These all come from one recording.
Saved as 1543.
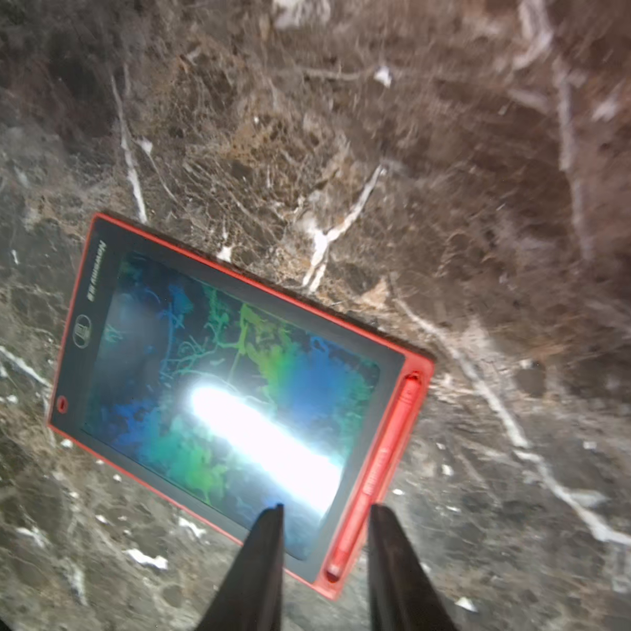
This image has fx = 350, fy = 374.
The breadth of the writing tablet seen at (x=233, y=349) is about 0.146 metres.
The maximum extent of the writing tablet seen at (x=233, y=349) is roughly 0.228 metres.
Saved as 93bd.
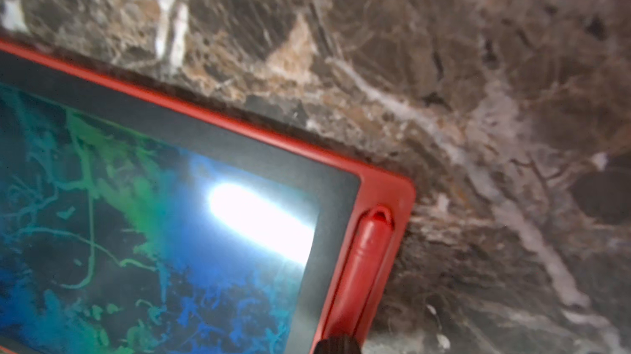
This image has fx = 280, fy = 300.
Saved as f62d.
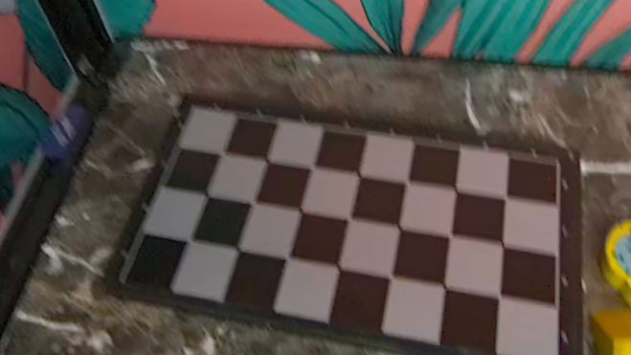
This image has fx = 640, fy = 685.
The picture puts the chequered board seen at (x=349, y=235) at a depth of 0.401 metres.
